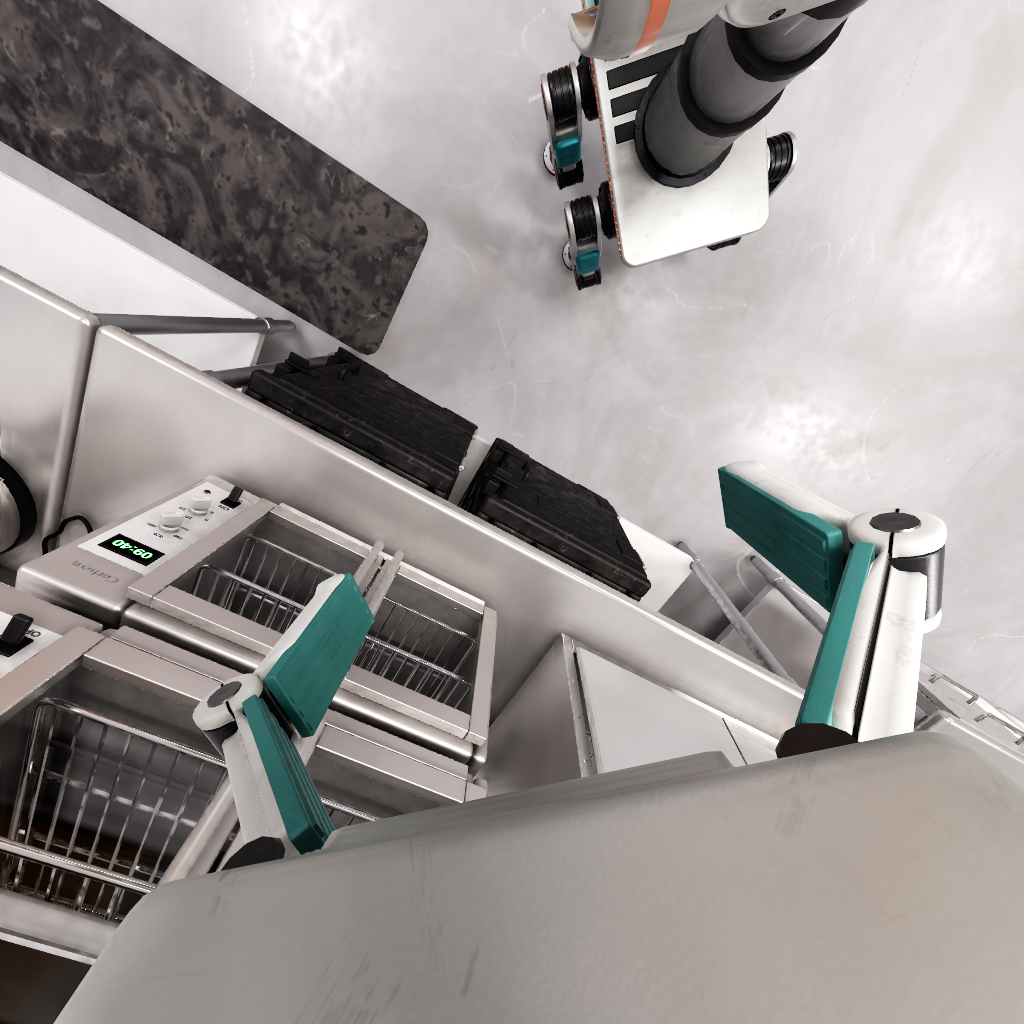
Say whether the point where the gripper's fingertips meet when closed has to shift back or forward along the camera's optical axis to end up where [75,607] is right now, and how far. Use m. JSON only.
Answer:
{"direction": "forward", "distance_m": 0.291}

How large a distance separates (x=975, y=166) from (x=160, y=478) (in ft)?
7.465

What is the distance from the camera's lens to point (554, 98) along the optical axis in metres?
0.874

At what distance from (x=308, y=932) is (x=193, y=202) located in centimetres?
191.5

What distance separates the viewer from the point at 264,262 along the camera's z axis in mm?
1420

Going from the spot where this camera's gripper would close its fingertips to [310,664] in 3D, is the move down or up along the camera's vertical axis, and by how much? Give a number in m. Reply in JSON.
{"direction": "down", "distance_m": 0.033}

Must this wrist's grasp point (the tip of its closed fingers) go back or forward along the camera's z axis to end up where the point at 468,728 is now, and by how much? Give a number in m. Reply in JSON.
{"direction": "forward", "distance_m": 0.378}

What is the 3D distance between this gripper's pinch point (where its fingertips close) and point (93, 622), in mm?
514

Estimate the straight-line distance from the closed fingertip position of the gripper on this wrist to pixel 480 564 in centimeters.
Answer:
65.0

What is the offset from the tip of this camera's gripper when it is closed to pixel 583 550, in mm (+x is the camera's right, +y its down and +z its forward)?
(152, 72, 810)

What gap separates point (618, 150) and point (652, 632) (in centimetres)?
94.6

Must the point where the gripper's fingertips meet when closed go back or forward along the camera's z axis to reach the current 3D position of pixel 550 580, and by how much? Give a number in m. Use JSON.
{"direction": "forward", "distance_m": 0.652}

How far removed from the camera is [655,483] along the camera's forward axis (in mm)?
1703

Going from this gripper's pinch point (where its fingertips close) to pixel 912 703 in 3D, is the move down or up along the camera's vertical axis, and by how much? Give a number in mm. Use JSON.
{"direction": "down", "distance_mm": 17}

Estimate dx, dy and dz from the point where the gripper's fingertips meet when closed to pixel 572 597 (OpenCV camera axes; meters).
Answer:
(0.107, 0.149, 0.666)

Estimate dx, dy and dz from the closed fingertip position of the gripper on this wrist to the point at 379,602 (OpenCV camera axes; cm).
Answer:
(-18.8, 10.8, 42.3)

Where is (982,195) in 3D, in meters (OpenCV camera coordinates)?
(1.428, -0.961, 1.332)

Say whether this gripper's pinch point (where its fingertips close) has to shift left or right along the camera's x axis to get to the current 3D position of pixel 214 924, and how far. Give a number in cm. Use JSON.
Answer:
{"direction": "left", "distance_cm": 4.0}

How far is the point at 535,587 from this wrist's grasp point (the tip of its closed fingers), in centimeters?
67.2

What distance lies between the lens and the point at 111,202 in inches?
53.84
